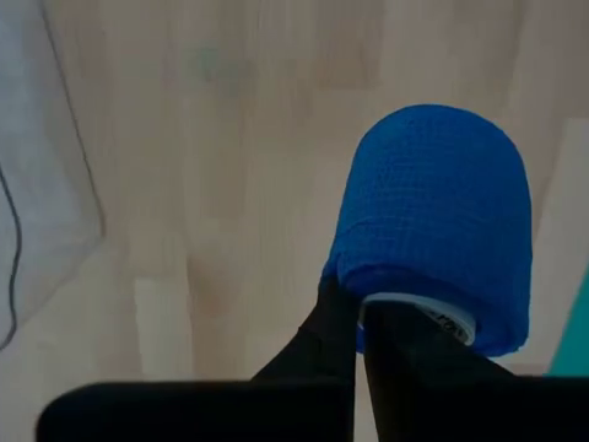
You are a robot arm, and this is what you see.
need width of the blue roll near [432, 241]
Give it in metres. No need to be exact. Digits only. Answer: 0.05
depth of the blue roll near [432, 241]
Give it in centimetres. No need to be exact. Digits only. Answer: 9
